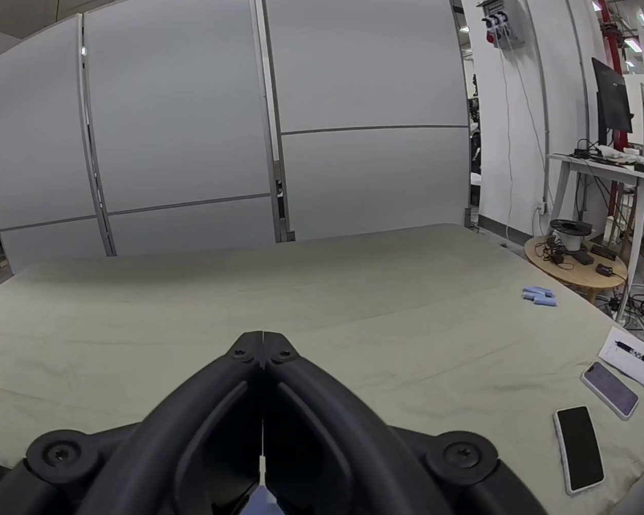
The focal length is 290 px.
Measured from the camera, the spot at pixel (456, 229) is 120 centimeters away.
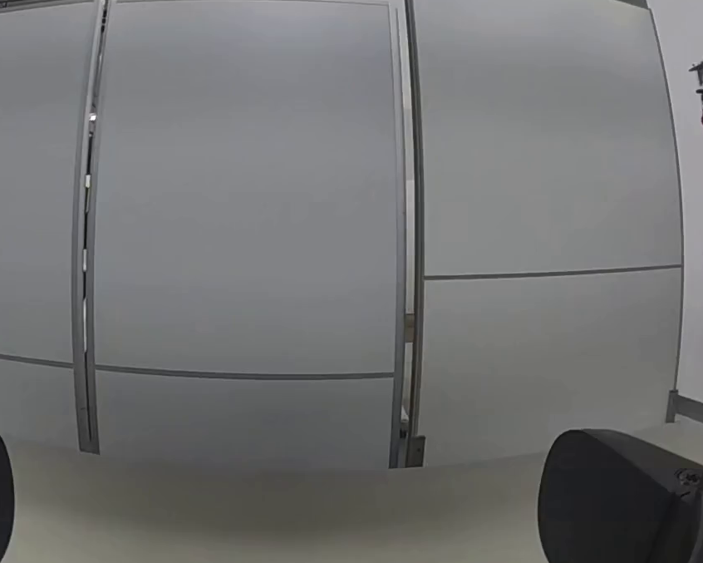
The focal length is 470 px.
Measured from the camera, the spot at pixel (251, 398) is 142 centimeters away.
